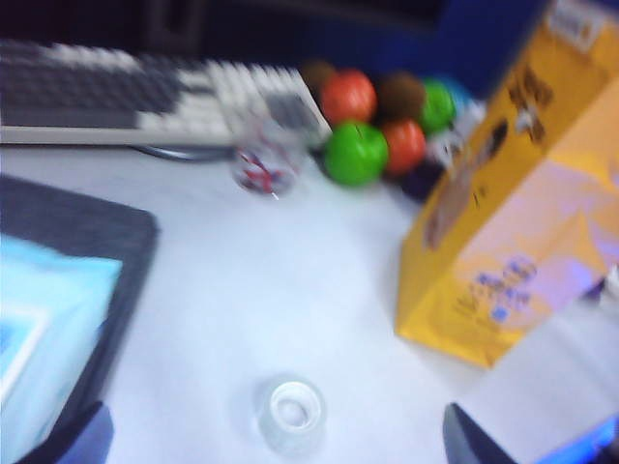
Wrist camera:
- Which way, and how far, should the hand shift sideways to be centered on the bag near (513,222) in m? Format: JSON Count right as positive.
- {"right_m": 0.144}
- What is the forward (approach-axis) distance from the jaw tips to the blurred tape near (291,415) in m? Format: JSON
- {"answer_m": 0.150}
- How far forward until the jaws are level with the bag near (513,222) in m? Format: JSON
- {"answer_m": 0.211}
